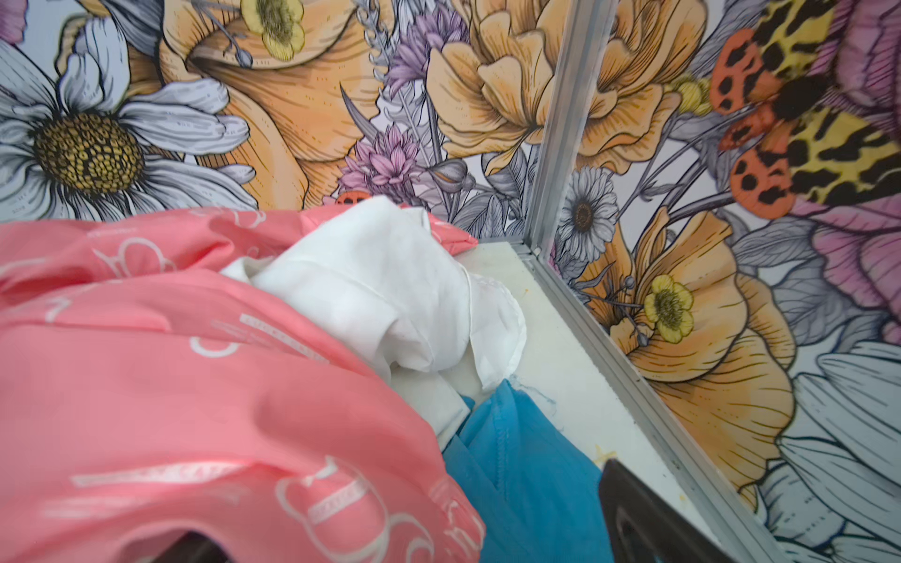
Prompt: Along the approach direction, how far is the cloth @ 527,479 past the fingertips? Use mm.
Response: 81 mm.

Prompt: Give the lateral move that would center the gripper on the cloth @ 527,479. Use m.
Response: 0.061 m to the right.

